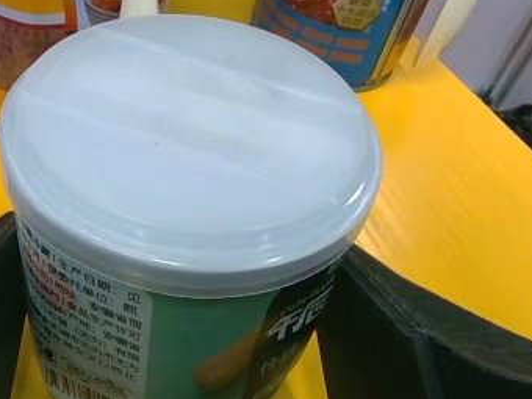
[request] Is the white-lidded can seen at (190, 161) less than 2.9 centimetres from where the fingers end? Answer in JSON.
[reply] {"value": false}
